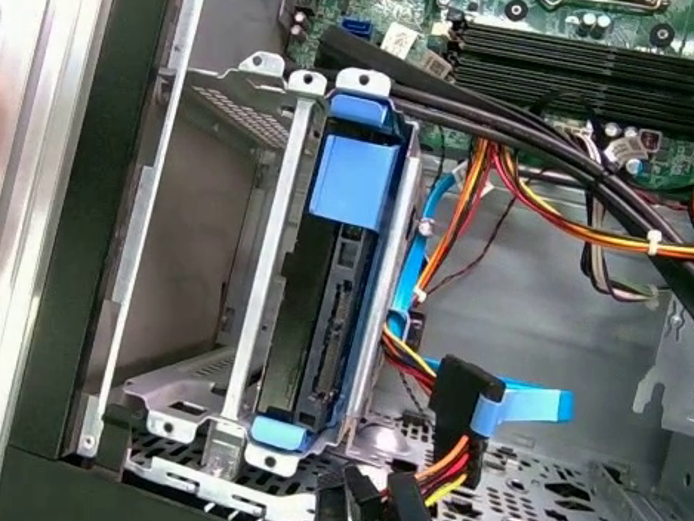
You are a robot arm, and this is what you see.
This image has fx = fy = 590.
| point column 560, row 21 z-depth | 30.9 centimetres |
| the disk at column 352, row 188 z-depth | 18.3 centimetres |
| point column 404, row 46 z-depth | 25.4 centimetres |
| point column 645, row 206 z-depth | 23.7 centimetres |
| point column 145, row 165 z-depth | 18.3 centimetres |
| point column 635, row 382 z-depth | 31.7 centimetres |
